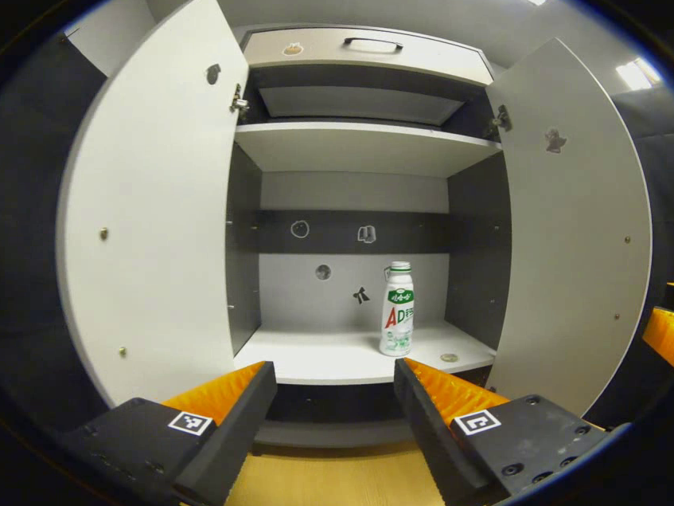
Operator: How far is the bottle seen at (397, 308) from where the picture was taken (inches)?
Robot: The camera is 18 in from the bottle seen at (397, 308).
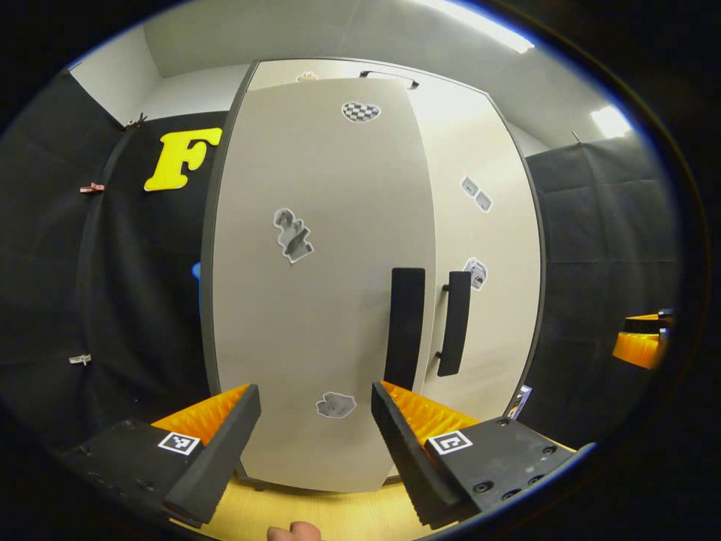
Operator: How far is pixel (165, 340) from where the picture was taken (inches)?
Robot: The camera is 23 in from pixel (165, 340).
